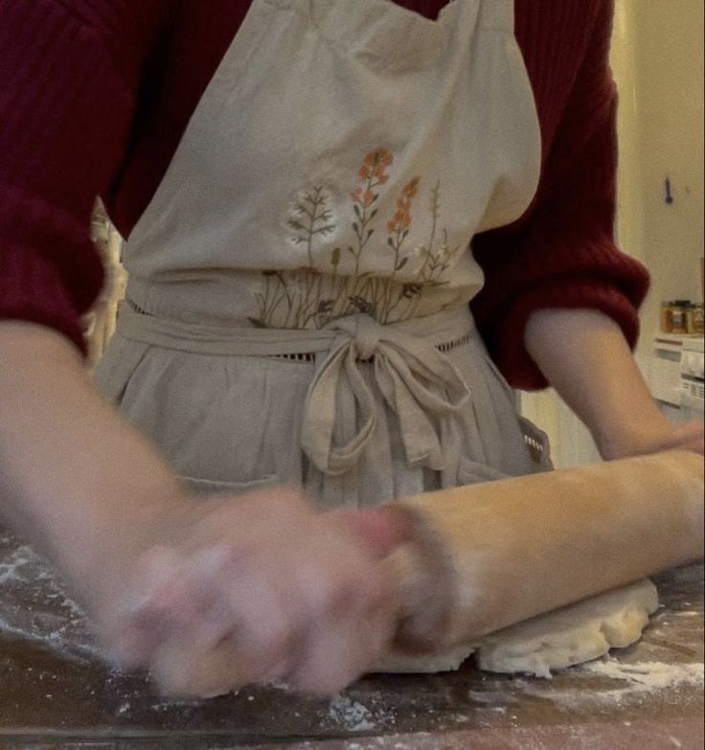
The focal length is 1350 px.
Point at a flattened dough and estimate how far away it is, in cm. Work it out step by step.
Pixel: (550, 637)
Endpoints: (374, 670), (657, 606)
Apparent size = √((657 - 374)² + (670 - 606)²) = 290 px
Physical size ≈ 17.3 cm
Distance = focal length · physical size / apparent size = 1350 · 17.3 / 290 = 80.5 cm
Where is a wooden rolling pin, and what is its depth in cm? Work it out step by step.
Pixel: (543, 542)
Endpoints: (402, 588), (701, 490)
Apparent size = √((701 - 402)² + (588 - 490)²) = 315 px
Physical size ≈ 16.4 cm
Distance = focal length · physical size / apparent size = 1350 · 16.4 / 315 = 70.3 cm
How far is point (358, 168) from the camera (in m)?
0.981
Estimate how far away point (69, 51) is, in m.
0.829
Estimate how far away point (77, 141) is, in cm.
83.9
